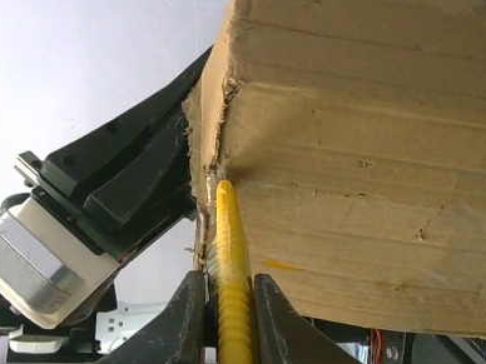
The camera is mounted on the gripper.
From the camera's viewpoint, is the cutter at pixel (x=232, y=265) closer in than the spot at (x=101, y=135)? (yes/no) Yes
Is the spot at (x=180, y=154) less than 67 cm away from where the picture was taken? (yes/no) Yes
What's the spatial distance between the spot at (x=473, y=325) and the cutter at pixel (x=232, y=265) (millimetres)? ~200 mm
